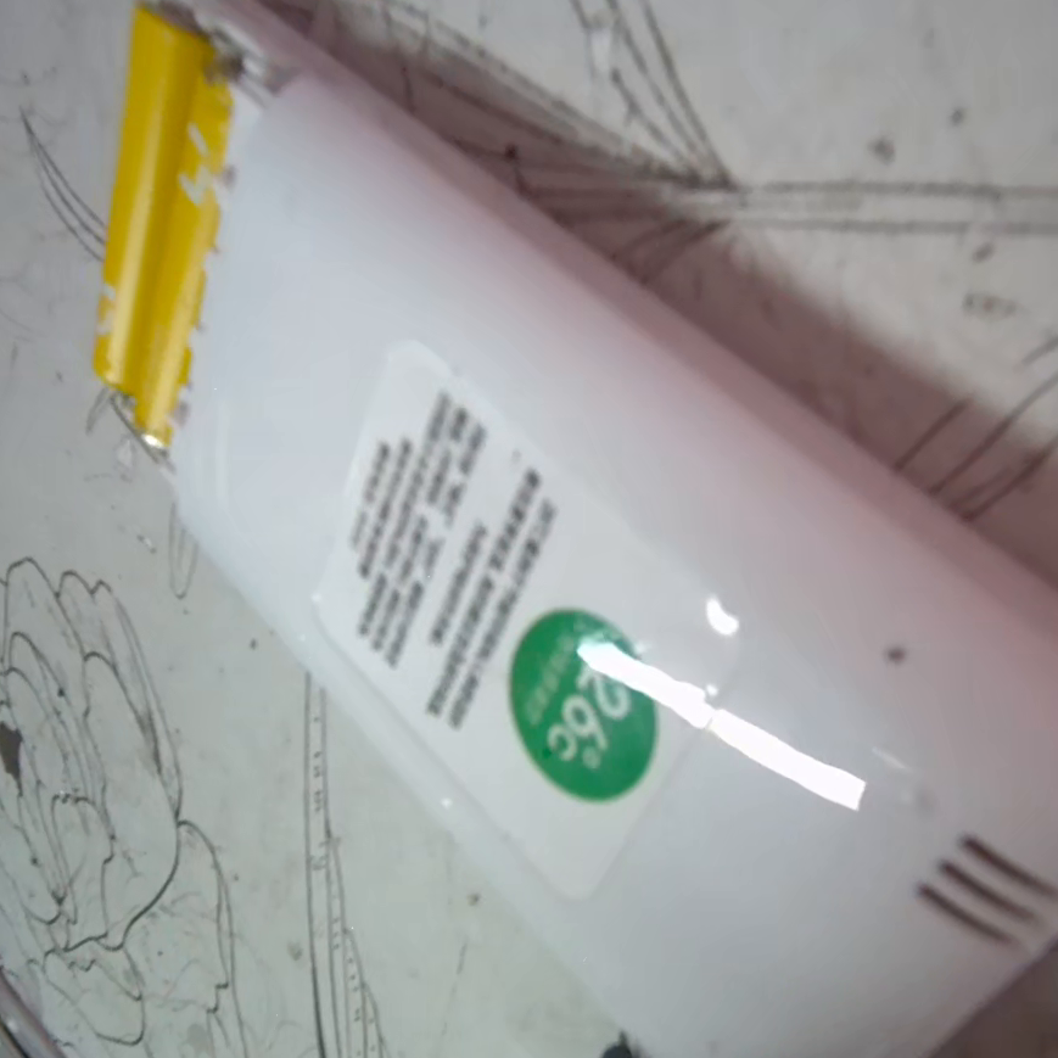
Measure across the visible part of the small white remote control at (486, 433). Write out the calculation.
Physical size: about 11.7 cm
Edge pixels: (129, 60), (1011, 981)
Size in pixels = sqrt((1011 - 129)^2 + (981 - 60)^2) = 1275 px
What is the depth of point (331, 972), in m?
0.134
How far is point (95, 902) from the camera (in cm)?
18.0
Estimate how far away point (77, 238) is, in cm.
13.5
